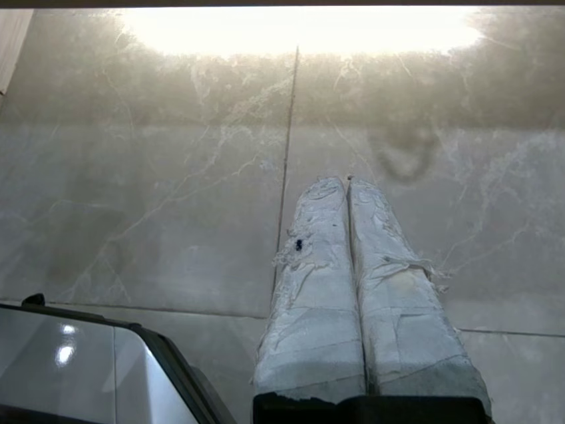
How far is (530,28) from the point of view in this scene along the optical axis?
0.771 metres

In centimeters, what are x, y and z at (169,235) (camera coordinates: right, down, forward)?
(-18.4, 3.9, 71.4)

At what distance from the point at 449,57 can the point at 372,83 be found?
15.3cm

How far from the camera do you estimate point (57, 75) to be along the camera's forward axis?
0.868 meters

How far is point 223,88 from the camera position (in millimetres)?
805

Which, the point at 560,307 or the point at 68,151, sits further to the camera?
the point at 68,151

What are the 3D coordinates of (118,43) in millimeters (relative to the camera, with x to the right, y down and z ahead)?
(-325, -336, 877)

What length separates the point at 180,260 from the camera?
69.6 centimetres

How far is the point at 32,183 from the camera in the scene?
0.786m

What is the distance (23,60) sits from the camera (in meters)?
0.892

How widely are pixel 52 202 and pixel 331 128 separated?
19.72 inches

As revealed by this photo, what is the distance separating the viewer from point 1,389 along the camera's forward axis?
41.7cm

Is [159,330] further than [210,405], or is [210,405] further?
[159,330]

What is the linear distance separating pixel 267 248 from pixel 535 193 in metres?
0.435

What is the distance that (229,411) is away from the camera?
0.608 metres

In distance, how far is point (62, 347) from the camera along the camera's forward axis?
0.418 metres

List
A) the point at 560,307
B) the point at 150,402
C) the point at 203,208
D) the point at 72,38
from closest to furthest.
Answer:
the point at 150,402 < the point at 560,307 < the point at 203,208 < the point at 72,38

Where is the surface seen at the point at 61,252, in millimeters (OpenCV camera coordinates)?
(-365, 68, 729)

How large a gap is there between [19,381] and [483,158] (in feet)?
2.257

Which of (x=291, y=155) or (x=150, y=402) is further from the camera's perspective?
(x=291, y=155)

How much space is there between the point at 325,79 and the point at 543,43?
0.407 meters

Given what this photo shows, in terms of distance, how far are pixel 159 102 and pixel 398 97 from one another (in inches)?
17.30

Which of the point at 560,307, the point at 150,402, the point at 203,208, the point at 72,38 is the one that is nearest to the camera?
the point at 150,402
